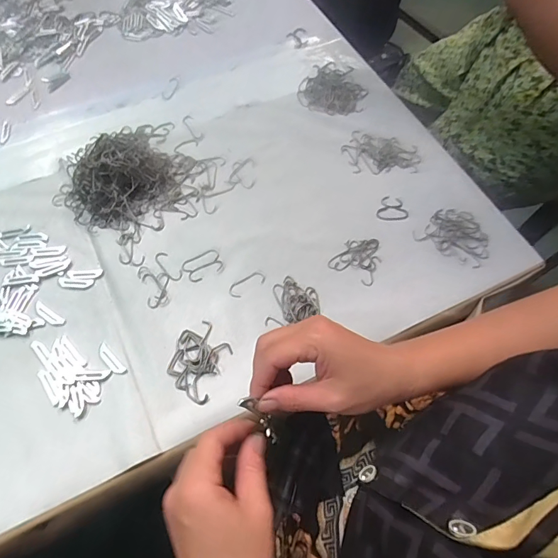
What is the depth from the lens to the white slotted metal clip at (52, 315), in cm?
44.8
